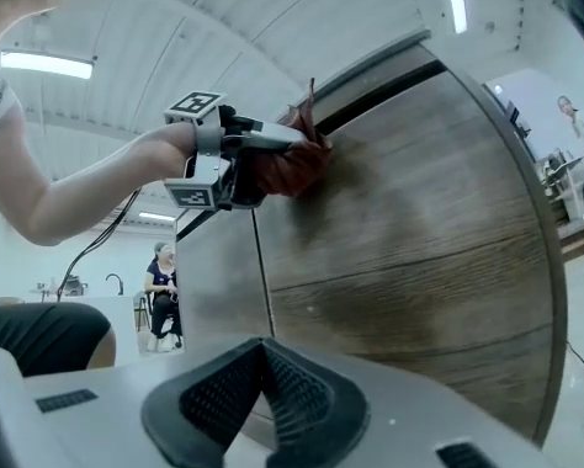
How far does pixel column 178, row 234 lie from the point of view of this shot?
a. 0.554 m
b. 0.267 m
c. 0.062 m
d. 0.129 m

a. 0.554 m

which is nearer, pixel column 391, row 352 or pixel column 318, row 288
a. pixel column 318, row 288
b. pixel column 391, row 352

b. pixel column 391, row 352

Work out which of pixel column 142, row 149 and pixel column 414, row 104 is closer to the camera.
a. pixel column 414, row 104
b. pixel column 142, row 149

b. pixel column 142, row 149

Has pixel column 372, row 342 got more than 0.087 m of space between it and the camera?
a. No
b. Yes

b. Yes

